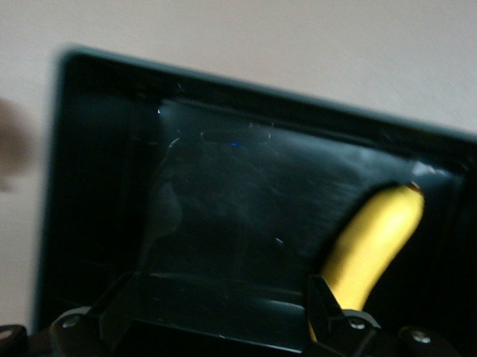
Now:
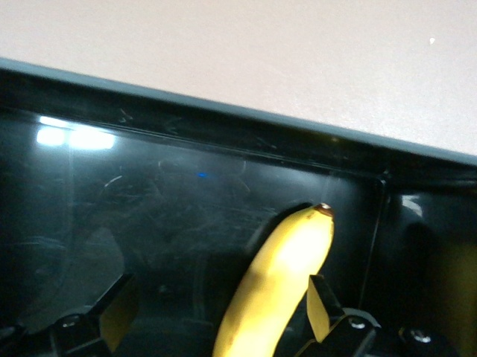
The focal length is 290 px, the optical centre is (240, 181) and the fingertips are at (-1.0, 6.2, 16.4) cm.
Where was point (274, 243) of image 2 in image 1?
[372, 211]
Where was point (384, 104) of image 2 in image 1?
[474, 100]
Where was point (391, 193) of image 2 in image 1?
[473, 177]
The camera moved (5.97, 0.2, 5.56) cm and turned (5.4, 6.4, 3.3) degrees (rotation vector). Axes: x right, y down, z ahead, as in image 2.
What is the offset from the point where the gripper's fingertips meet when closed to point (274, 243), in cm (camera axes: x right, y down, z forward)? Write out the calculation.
Match in image 1: (372, 211)
Lens distortion: small
With the camera's turn undone = (372, 211) rotated by (-5.4, -6.4, -3.3) degrees = (338, 231)
Parallax in x = 338 − 274 = 64 px
Pixels from centre = 338 − 240 = 98 px
Depth = (focal length × move right − pixels from centre × move ahead) ÷ parallax = (290 × 5.97 − 98 × 5.56) ÷ 64 = (1731.3 − 544.88) ÷ 64 = 1186.42 ÷ 64 = 18.5 cm
Right of the camera = (x − centre x) × depth ÷ focal length = (274 − 240) × 18.5 ÷ 290 = 2.2 cm
Down from the camera = (y − centre y) × depth ÷ focal length = (243 − 181) × 18.5 ÷ 290 = 4.0 cm
Offset = (right, down, depth) − fingertips = (2.2, 4.0, 18.5) − (-1.0, 6.2, 16.4) = (3.2, -2.2, 2.1) cm
Would the fingertips close on that exact spot? no
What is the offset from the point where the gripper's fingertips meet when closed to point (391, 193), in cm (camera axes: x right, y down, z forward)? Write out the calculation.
Match in image 1: (473, 177)
Lens distortion: small
With the camera's turn undone = (473, 177) rotated by (-5.4, -6.4, -3.3) degrees = (424, 192)
Parallax in x = 424 − 391 = 33 px
Pixels from centre = 424 − 240 = 184 px
Depth = (focal length × move right − pixels from centre × move ahead) ÷ parallax = (290 × 5.97 − 184 × 5.56) ÷ 33 = (1731.3 − 1023.04) ÷ 33 = 708.26 ÷ 33 = 21.5 cm
Right of the camera = (x − centre x) × depth ÷ focal length = (391 − 240) × 21.5 ÷ 290 = 11.2 cm
Down from the camera = (y − centre y) × depth ÷ focal length = (193 − 181) × 21.5 ÷ 290 = 0.9 cm
Offset = (right, down, depth) − fingertips = (11.2, 0.9, 21.5) − (-1.0, 6.2, 16.4) = (12.2, -5.3, 5.1) cm
Would the fingertips close on that exact spot? no
